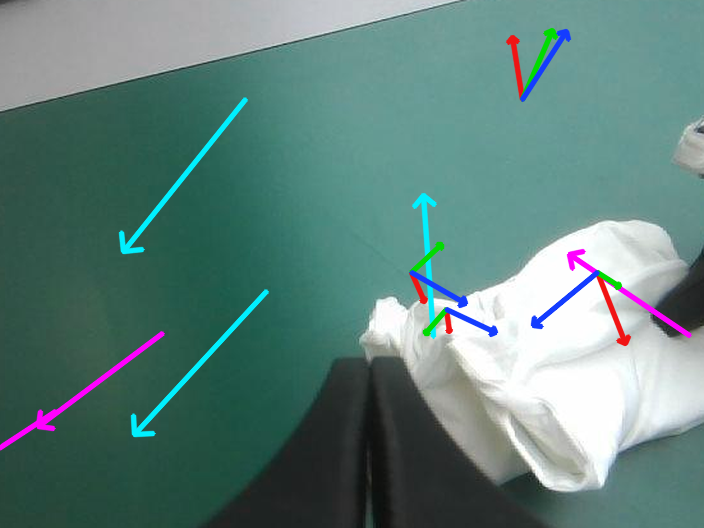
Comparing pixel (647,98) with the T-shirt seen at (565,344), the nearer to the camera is the T-shirt seen at (565,344).
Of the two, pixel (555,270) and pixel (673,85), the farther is pixel (673,85).
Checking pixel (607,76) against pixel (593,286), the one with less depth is pixel (593,286).
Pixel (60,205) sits 582 mm from the camera.
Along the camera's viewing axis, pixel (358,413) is 95 mm out.
